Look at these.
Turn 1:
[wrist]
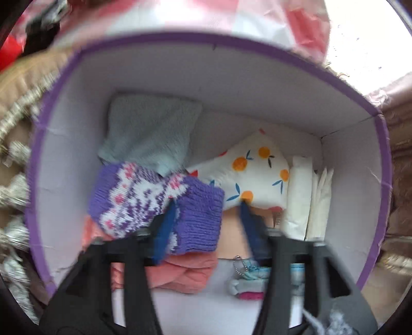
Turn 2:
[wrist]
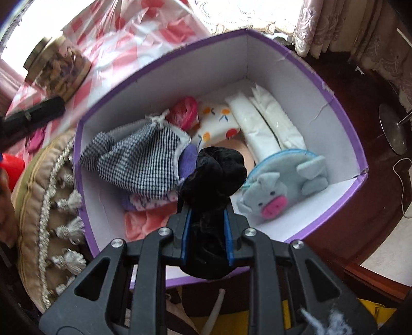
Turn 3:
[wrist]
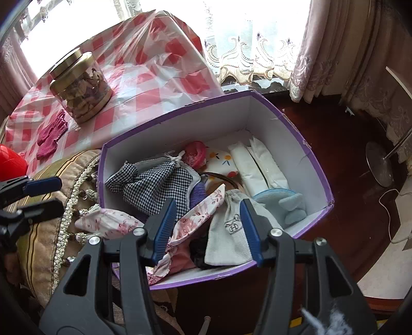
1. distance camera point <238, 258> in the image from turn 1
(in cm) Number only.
17.0
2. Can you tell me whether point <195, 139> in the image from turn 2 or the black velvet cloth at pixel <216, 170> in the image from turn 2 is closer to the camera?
black velvet cloth at pixel <216, 170> in the image from turn 2
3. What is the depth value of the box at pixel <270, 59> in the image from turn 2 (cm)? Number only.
17.4
